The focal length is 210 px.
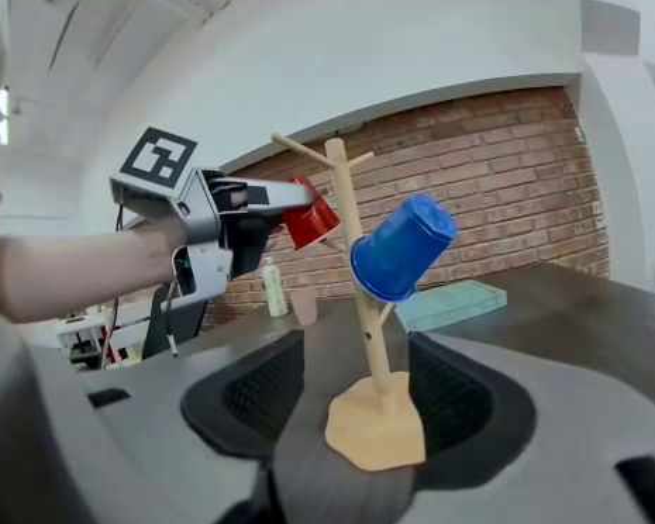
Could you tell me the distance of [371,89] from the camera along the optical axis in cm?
58.5

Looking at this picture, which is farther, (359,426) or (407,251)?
(359,426)

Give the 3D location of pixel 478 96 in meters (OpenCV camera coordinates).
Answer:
(0.574, -0.623, 0.541)

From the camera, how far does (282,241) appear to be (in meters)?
0.961

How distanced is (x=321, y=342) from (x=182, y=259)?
401 mm

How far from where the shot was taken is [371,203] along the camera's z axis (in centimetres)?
78.1

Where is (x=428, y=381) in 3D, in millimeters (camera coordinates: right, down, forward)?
(45, 56, 87)

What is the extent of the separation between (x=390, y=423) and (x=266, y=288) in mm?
647

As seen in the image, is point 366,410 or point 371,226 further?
point 371,226

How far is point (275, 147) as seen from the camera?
81.8cm

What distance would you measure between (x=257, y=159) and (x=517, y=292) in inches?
43.60

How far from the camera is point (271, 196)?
20.1 cm

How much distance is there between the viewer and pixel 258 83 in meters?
0.757

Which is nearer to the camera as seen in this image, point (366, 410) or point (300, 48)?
point (366, 410)

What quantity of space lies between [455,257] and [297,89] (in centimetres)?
90.5

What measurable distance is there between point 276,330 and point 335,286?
32.2 cm

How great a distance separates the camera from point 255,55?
0.744 meters

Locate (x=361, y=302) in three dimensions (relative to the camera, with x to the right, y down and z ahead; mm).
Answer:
(35, 43, 225)

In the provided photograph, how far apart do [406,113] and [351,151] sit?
0.272 meters

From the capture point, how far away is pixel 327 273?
89.5 cm

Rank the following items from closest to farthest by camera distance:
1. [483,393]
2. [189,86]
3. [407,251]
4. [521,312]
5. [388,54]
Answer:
[483,393] < [407,251] < [521,312] < [388,54] < [189,86]

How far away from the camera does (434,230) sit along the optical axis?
133 millimetres

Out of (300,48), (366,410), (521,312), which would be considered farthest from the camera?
(300,48)
